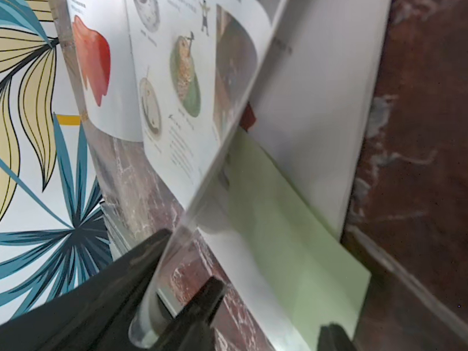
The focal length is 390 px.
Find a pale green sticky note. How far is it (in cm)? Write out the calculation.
Position in the image: (317, 277)
Edges: (228, 154), (354, 330)
Apparent size = sqrt((354 - 228)^2 + (330 - 154)^2) = 216 px
Physical size: about 7.4 cm
Distance from the camera = focal length * physical size / apparent size = 390 * 7.4 / 216 = 13.4 cm
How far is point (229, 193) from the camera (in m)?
0.169
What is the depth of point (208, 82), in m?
0.156
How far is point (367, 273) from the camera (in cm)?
10.3
